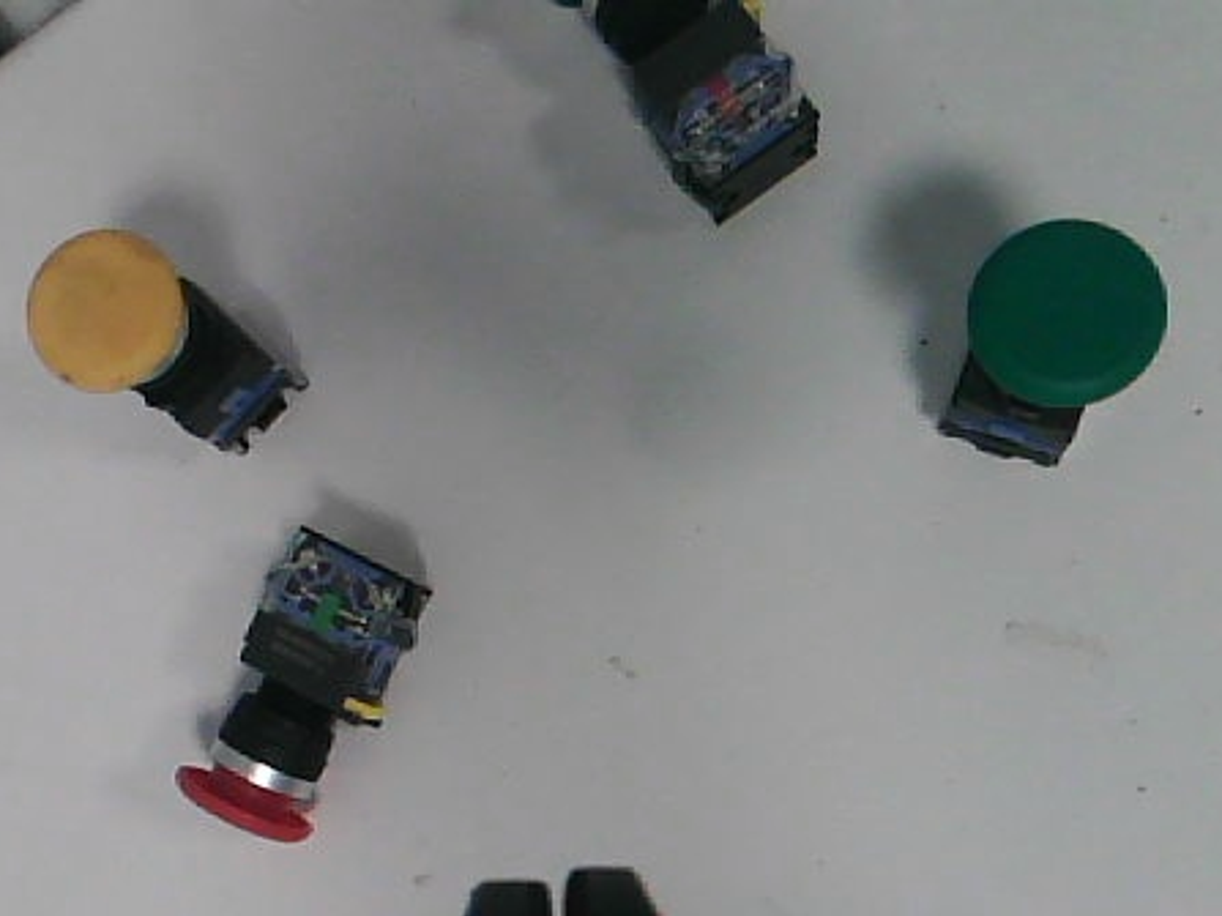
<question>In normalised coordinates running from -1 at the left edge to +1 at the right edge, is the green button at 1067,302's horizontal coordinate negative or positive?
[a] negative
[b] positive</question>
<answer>b</answer>
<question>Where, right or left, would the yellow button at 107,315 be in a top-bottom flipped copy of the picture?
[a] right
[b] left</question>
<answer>b</answer>
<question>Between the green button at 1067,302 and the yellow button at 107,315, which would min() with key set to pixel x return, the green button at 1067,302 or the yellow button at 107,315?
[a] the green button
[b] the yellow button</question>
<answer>b</answer>
